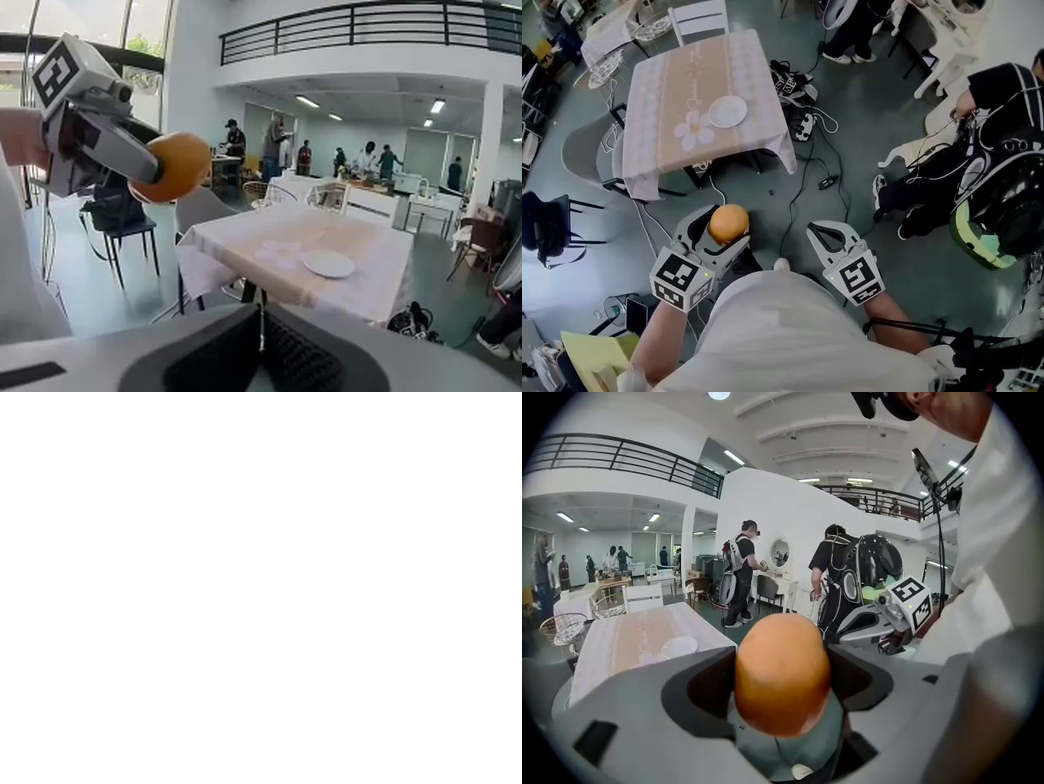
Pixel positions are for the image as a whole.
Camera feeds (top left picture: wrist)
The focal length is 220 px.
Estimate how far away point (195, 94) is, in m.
4.53
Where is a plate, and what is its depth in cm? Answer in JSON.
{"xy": [328, 265], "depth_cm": 60.6}
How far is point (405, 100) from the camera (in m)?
4.08
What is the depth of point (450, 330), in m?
1.17
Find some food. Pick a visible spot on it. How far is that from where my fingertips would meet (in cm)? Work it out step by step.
Where the fingertips would meet: at (255, 302), depth ≈ 10.7 cm
Food: at (174, 166), depth ≈ 18.7 cm
Ahead = object depth - fingertip depth = 18.7 - 10.7 = 8.0 cm
Right of the fingertips ≈ -7.7 cm
Down from the fingertips ≈ -8.2 cm
Straight-line distance = √(ahead² + right² + down²) = √(8.0² + (-7.7)² + (-8.2)²) = 13.8 cm
